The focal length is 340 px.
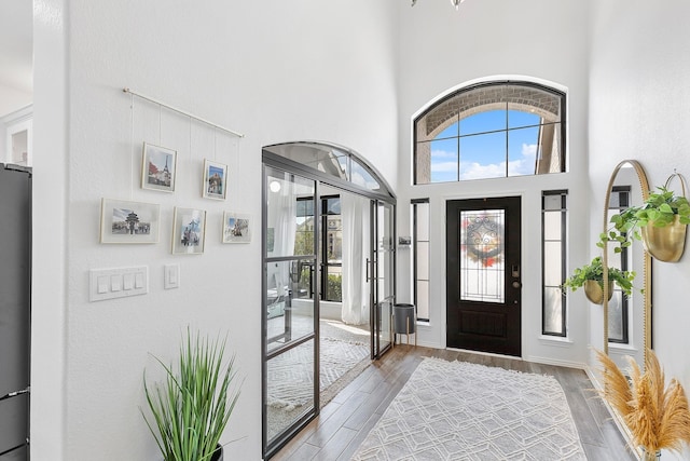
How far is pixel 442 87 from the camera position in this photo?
15.8 feet

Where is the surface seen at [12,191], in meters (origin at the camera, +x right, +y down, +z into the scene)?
(-1.35, -0.16, 1.38)

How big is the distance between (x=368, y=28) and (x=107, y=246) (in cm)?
379

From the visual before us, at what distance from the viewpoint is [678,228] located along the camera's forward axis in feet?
5.70

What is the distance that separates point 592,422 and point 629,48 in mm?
3008

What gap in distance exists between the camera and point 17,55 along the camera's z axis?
249 cm

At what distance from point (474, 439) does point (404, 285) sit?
8.26ft

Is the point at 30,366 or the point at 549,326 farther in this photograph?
the point at 549,326

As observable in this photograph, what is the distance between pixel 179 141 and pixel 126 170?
0.33 meters

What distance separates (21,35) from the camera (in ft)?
7.46

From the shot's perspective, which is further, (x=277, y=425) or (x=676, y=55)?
(x=277, y=425)

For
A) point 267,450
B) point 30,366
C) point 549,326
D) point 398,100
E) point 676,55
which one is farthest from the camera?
point 398,100

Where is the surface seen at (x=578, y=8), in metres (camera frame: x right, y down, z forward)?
(2.85, -2.71, 4.16)

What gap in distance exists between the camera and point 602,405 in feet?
10.2

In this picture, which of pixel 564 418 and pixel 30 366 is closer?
pixel 30 366

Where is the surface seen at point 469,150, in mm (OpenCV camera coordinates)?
(1737, -1113, 4754)

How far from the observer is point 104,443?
1.42 meters

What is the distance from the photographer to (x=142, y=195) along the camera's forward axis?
5.16ft

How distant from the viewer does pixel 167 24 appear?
5.54ft

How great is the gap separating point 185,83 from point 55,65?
0.57 m

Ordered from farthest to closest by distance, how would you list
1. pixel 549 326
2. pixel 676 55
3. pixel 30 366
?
1. pixel 549 326
2. pixel 676 55
3. pixel 30 366

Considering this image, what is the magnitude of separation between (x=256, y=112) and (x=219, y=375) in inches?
65.7

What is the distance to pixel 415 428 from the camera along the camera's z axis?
9.04 feet
